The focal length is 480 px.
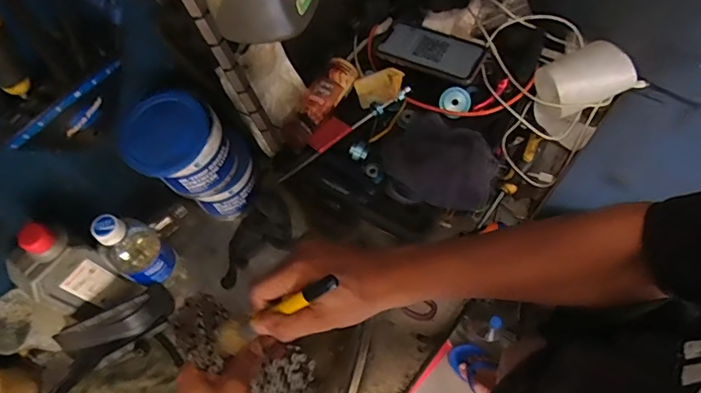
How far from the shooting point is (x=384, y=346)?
0.599 meters

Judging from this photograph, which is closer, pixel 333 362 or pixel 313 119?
pixel 333 362

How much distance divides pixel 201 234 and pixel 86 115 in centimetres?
26.0

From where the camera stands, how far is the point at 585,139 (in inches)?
27.51

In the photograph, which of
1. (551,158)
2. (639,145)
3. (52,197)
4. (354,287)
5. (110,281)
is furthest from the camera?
(639,145)

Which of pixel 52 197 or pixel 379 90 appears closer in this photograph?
pixel 52 197

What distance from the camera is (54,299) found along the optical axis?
1.807ft

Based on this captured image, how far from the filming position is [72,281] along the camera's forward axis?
0.561 metres

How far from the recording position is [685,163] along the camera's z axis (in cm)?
78.9

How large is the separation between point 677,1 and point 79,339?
0.876 metres

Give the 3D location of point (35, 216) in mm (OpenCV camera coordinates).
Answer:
(-355, 23, 545)

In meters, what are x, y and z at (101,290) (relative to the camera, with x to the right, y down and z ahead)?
(-0.311, 0.118, 0.607)

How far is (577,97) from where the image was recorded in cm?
64.7

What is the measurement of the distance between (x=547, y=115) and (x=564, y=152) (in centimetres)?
5.8

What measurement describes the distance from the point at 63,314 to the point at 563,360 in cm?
56.1

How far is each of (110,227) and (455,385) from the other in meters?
1.151

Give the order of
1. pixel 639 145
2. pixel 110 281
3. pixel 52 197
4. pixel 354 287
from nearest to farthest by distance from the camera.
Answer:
pixel 354 287
pixel 52 197
pixel 110 281
pixel 639 145

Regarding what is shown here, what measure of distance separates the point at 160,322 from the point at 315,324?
31.1cm

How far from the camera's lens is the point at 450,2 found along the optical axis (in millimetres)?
699

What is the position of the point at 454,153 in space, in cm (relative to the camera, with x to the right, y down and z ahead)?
(12.5, -5.1, 58.1)

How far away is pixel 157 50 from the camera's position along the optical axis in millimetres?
549

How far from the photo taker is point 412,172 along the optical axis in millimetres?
585

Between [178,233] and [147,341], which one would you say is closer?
[147,341]
